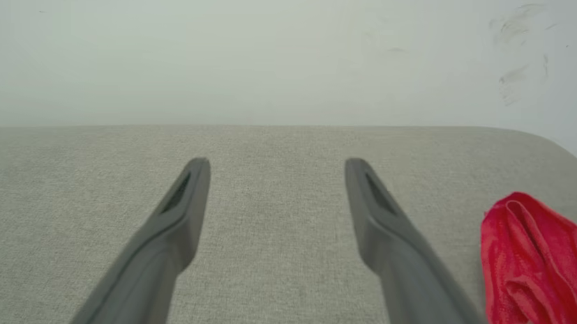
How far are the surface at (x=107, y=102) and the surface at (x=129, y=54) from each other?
Straight line: 12.5 cm.
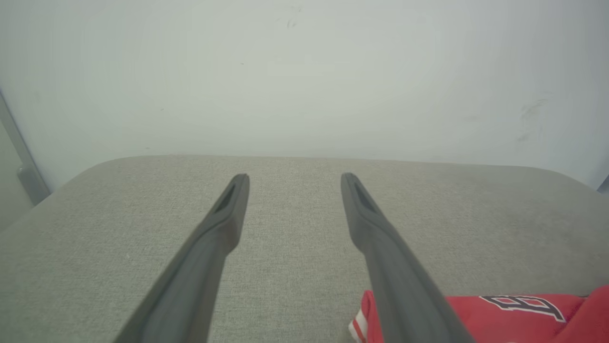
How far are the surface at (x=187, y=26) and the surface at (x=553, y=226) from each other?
Straight line: 78.0 cm.
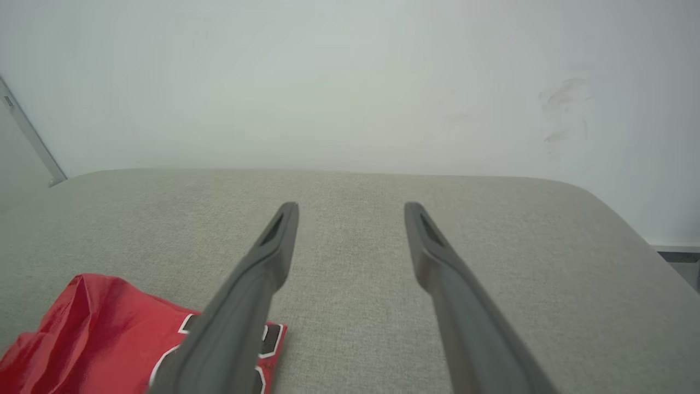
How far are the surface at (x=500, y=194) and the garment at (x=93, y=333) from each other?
Straight line: 51.4 cm.
